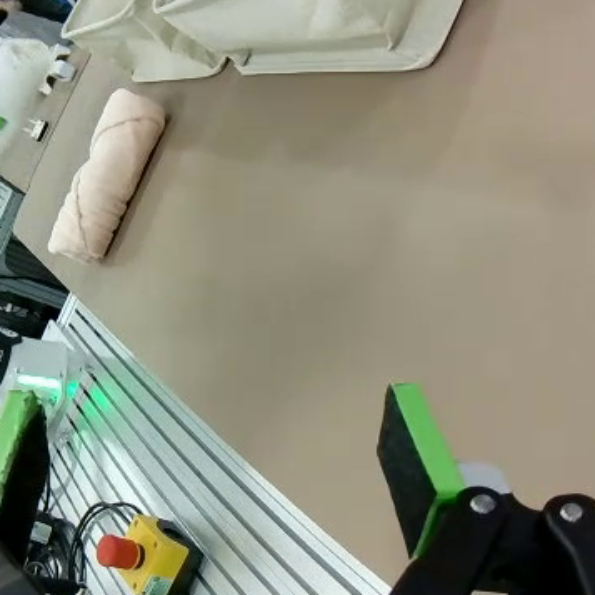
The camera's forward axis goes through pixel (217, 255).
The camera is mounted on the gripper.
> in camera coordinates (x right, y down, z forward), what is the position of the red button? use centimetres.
(-11.0, 32.7, 59.7)
